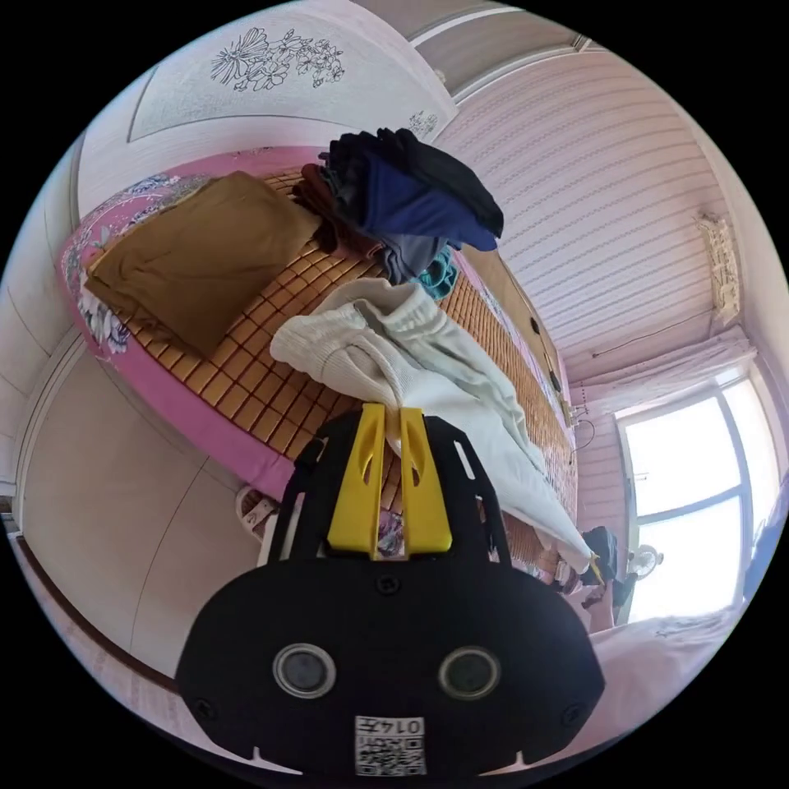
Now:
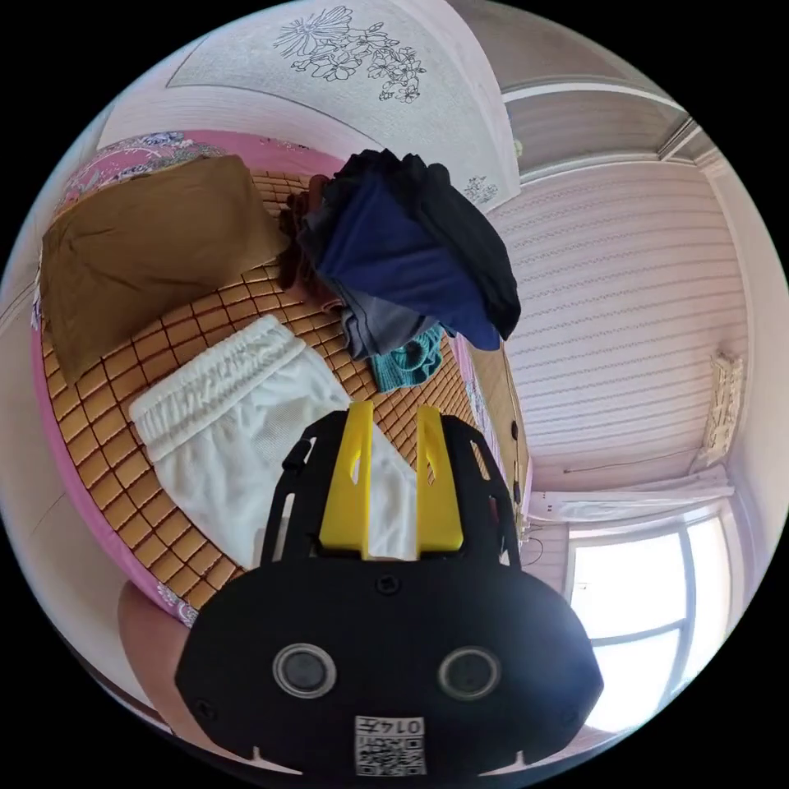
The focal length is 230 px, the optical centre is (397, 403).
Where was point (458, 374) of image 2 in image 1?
[469, 284]
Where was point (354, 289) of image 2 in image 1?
[389, 233]
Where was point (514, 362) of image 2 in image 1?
[513, 265]
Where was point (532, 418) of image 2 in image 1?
[547, 313]
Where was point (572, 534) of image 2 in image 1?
[618, 413]
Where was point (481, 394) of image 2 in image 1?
[494, 298]
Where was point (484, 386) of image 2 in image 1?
[494, 291]
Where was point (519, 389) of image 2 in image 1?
[527, 289]
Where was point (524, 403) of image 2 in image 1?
[536, 300]
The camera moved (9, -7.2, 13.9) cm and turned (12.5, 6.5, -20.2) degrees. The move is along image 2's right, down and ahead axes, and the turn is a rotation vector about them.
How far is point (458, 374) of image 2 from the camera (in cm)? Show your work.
Same point in image 1: (469, 284)
Lens distortion: too large to triangulate
Depth ≈ 84.1 cm
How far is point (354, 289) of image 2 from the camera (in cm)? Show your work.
Same point in image 1: (389, 233)
Lens distortion: too large to triangulate
Depth ≈ 27.3 cm
